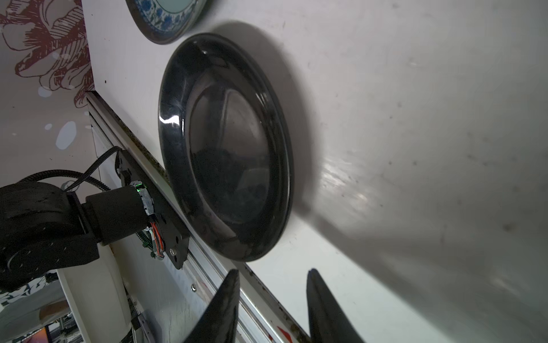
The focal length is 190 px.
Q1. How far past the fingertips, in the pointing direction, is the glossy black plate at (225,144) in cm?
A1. 6.8 centimeters.

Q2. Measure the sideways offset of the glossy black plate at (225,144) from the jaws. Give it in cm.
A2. My estimate is 3.2 centimeters left.

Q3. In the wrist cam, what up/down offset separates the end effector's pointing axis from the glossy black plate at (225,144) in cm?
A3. About 4.0 centimeters up.

